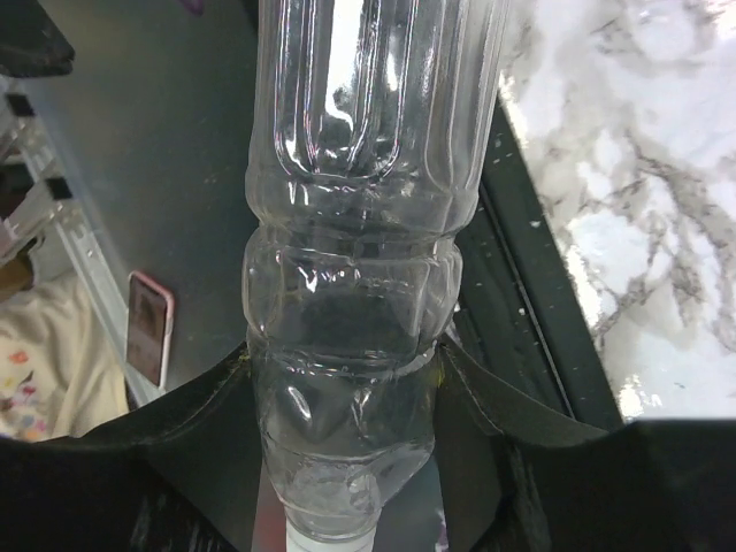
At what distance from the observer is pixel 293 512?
127 millimetres

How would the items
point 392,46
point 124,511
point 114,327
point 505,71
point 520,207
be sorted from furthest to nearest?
point 114,327 > point 520,207 > point 505,71 > point 392,46 > point 124,511

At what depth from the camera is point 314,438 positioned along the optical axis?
10.9cm

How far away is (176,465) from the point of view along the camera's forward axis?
0.063 meters

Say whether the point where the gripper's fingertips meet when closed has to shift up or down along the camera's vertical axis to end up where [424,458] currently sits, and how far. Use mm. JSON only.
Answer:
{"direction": "down", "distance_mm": 30}

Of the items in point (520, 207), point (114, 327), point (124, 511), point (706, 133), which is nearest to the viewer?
point (124, 511)

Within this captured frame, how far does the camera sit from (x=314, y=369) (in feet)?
0.344

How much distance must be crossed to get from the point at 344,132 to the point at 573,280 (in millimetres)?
261

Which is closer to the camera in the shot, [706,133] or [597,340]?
[706,133]

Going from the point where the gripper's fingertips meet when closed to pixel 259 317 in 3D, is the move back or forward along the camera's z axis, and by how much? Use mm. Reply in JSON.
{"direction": "back", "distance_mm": 40}

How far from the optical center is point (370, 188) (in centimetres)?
9.5

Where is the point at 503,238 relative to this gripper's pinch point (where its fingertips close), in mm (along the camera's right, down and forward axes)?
(102, -48, 177)

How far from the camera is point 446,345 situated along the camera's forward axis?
12.2 cm

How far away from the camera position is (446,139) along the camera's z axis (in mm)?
98

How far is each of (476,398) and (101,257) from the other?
0.650 metres

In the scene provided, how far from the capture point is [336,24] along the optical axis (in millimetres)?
87

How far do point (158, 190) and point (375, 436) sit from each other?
48.4 cm

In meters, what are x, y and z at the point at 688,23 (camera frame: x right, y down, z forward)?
(0.170, -0.137, 0.240)

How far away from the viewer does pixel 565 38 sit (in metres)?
0.270

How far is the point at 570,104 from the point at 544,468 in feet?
0.935

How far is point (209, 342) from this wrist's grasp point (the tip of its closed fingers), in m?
0.434

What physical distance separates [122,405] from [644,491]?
1.052 meters

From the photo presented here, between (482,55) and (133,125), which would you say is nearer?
(482,55)

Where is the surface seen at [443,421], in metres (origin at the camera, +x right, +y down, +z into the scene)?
(0.016, 0.033, 0.103)

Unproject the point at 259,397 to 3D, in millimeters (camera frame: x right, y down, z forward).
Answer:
(-27, 29, 109)

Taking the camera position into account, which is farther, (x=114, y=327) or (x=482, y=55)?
(x=114, y=327)

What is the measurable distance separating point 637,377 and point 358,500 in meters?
0.259
